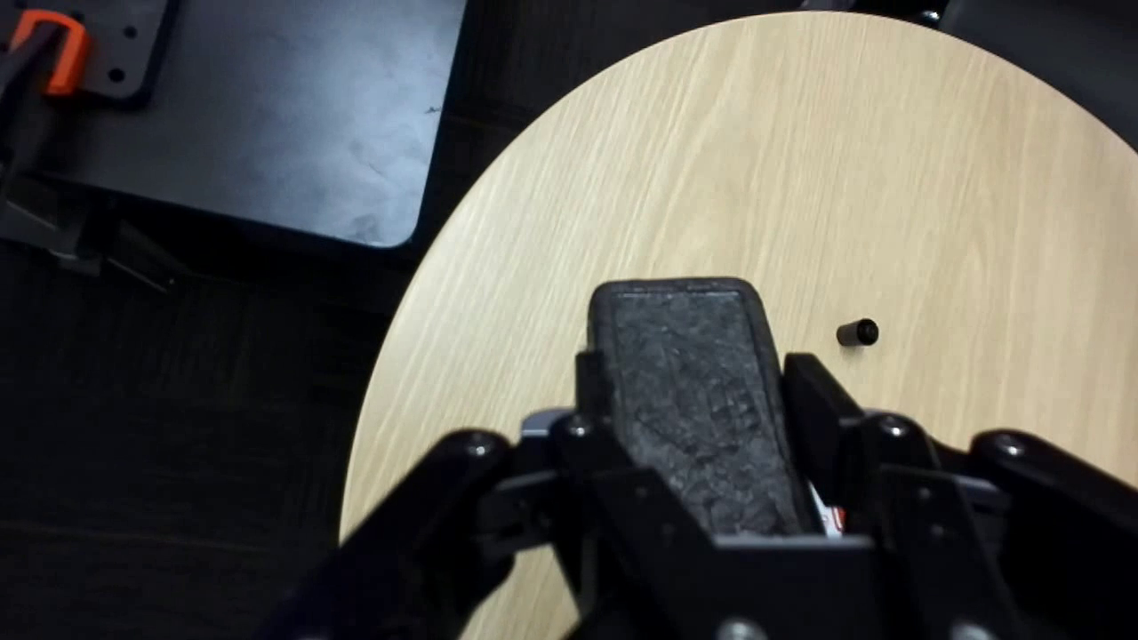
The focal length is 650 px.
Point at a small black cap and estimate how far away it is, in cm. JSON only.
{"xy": [858, 333], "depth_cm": 43.3}
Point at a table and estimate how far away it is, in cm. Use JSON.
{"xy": [933, 177], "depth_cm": 49.7}
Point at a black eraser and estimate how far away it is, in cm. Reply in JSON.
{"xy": [689, 396], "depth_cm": 15.6}
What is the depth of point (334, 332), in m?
1.075
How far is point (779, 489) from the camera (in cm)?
14.4
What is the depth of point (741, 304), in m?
0.172
